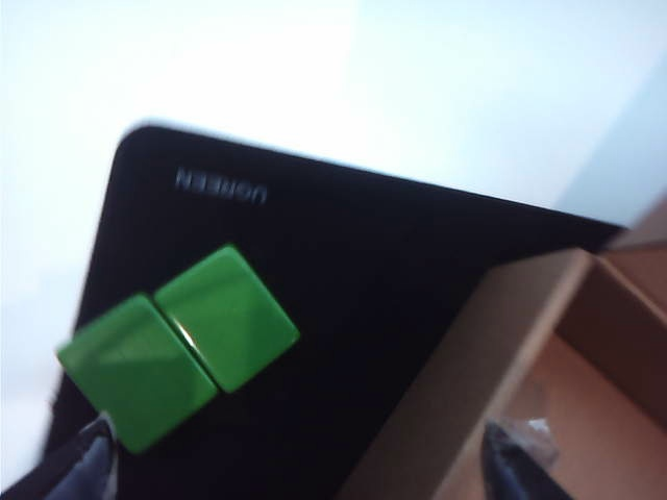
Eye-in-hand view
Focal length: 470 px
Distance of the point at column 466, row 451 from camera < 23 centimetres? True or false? true
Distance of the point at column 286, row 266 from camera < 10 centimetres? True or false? false
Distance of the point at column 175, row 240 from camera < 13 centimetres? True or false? false
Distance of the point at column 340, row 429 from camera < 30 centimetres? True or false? true
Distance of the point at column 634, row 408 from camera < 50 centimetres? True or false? true
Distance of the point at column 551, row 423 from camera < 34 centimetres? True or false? true
